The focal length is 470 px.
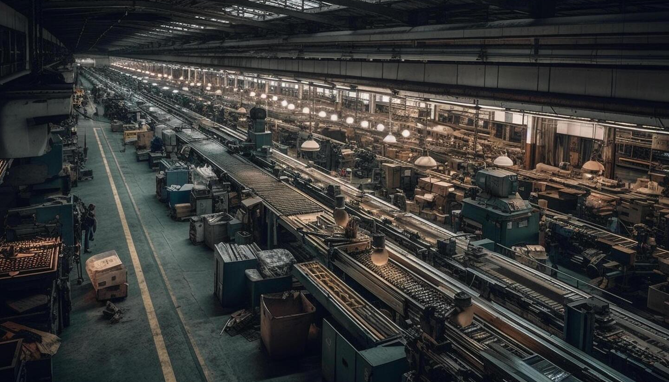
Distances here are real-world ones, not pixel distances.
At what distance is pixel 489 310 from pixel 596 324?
1.20 meters

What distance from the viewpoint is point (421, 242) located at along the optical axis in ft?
23.1

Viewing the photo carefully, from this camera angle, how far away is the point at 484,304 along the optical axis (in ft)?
17.4

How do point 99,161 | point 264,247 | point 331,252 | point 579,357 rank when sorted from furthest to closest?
point 99,161 > point 264,247 > point 331,252 > point 579,357

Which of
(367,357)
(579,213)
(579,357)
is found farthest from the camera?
(579,213)

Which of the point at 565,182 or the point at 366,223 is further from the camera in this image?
the point at 565,182

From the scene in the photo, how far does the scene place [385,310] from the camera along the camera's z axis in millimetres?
6201

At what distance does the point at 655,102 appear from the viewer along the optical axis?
5.63 meters

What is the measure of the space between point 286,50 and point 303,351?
9.58 metres

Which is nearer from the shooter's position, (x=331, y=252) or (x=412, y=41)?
(x=331, y=252)

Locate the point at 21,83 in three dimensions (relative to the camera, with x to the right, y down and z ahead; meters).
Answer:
(-2.93, -1.01, 4.47)

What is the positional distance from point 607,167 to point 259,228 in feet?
41.6

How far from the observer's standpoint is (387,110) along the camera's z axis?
28622 mm

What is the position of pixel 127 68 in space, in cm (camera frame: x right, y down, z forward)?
(-2865, -1700, 6566)

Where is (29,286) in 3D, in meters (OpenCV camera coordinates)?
(-4.50, 1.41, 7.13)

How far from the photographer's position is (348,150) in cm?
1892

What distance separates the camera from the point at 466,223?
1038cm

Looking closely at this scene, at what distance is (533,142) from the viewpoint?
18.4 meters

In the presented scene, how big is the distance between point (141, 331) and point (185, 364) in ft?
4.27

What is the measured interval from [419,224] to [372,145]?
13.3m

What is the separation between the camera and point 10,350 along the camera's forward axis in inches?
244

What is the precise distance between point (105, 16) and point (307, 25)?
18.8 feet

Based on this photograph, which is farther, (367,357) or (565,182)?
(565,182)
